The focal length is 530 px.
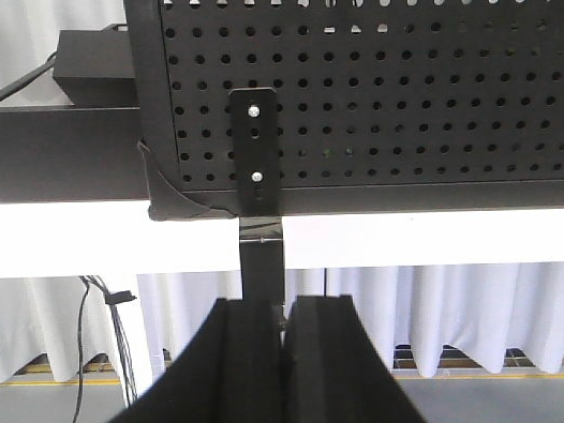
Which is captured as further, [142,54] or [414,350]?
[414,350]

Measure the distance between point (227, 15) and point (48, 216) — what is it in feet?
0.66

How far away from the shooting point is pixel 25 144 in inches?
15.01

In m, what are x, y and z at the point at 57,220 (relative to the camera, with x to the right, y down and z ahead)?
(-0.164, 0.006, 0.386)

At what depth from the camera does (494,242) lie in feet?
1.19

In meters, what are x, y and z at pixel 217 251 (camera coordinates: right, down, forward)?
(-0.045, 0.027, 0.362)

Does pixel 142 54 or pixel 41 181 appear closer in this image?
pixel 142 54

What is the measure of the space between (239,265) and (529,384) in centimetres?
126.1

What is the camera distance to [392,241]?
0.36 meters

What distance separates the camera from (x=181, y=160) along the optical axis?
1.165ft

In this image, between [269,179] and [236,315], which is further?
[269,179]

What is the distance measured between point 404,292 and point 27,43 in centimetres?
100.7

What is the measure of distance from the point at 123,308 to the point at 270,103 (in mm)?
466

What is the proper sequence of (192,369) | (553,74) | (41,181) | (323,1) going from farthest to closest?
1. (41,181)
2. (553,74)
3. (323,1)
4. (192,369)

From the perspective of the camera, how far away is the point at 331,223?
0.37m

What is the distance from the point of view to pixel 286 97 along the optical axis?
1.100ft

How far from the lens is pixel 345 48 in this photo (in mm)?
321

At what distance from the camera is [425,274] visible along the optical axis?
48.72 inches

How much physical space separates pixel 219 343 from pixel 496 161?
317 millimetres

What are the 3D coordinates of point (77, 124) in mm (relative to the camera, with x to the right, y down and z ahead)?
(-146, -62, 375)

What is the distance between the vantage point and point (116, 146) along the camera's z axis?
1.258 ft

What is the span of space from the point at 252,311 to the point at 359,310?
4.044 ft

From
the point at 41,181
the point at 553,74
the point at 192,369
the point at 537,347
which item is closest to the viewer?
the point at 192,369
